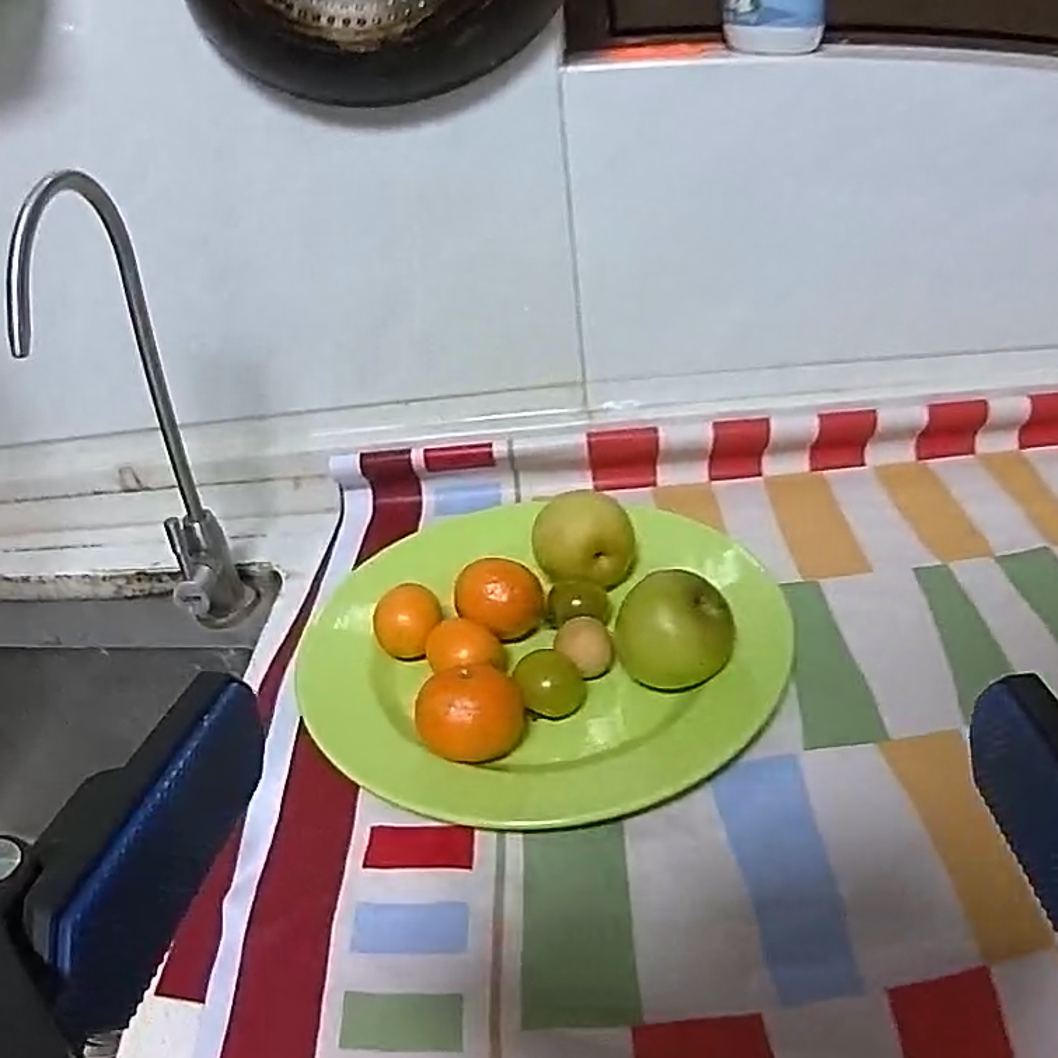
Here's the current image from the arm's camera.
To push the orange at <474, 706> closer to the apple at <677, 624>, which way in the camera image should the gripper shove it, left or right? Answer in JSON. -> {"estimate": "right"}
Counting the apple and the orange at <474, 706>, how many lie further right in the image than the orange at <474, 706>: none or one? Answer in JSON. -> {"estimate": "one"}
